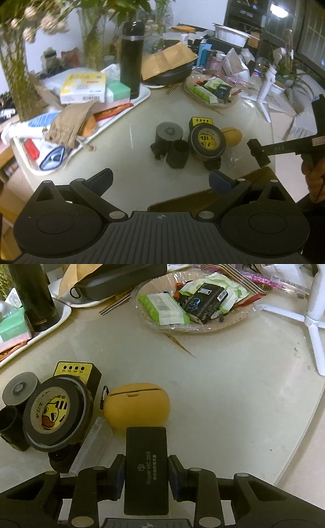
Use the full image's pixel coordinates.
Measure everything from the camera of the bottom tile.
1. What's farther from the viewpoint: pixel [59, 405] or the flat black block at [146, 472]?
Pixel [59, 405]
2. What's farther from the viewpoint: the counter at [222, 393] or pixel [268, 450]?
The counter at [222, 393]
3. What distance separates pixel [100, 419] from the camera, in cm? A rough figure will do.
About 21 cm
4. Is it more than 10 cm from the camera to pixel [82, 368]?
Yes
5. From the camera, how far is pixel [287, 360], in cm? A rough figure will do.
About 30 cm
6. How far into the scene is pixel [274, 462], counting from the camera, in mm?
About 209 mm
